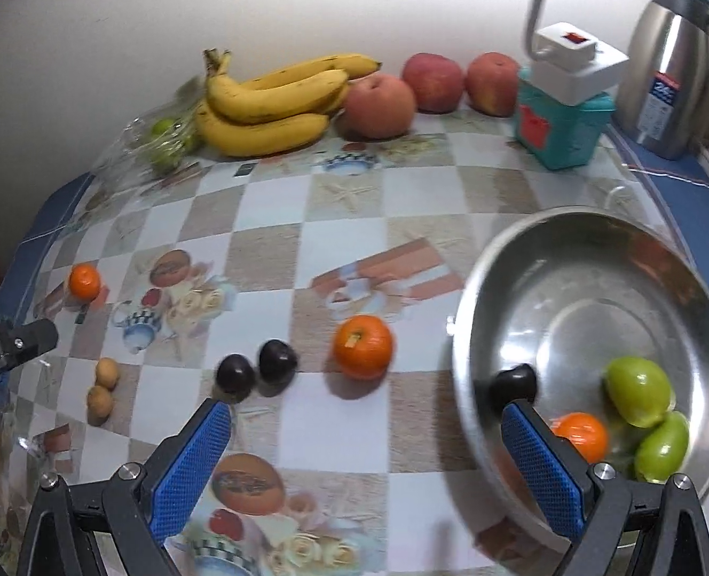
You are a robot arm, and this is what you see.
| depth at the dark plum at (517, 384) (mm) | 156 |
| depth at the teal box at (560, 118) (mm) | 212 |
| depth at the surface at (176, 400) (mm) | 204 |
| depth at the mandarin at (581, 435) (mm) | 126 |
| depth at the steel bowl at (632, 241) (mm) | 184 |
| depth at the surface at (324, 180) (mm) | 287 |
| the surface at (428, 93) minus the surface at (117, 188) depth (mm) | -80 |
